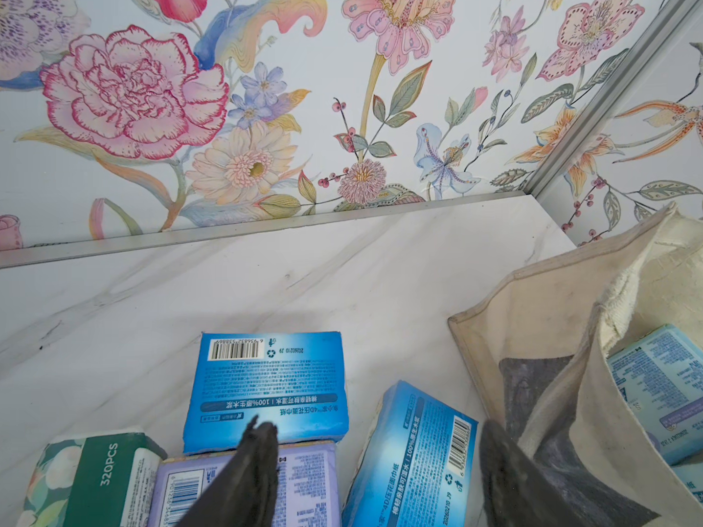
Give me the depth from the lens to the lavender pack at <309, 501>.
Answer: Roughly 270 millimetres.
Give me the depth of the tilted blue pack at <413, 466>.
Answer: Roughly 286 millimetres.
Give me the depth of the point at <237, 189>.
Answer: Roughly 472 millimetres.
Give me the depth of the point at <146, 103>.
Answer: Roughly 353 millimetres.
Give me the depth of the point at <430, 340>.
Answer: Roughly 447 millimetres.
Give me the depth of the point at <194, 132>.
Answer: Roughly 392 millimetres.
